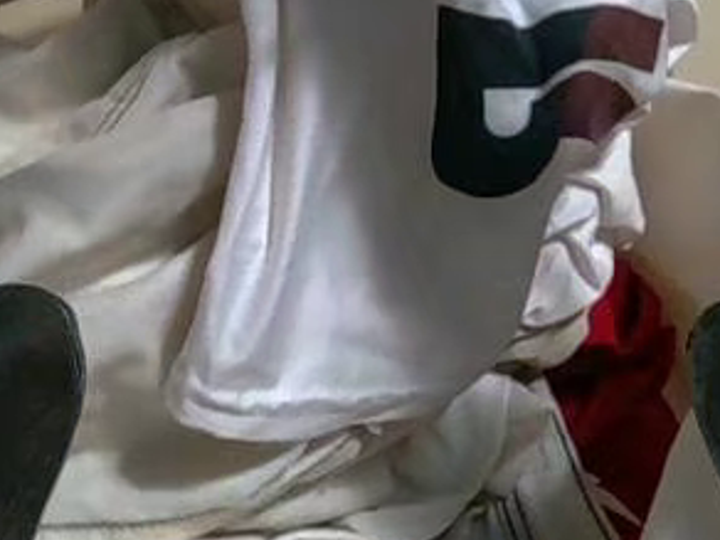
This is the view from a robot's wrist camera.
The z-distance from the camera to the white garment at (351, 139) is 27.3 cm.
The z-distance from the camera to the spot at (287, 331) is 26.1 cm.
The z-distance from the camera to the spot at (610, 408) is 41.0 cm.
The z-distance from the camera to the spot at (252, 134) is 26.1 cm.
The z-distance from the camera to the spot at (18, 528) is 8.6 cm.
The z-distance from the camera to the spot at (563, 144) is 29.1 cm.
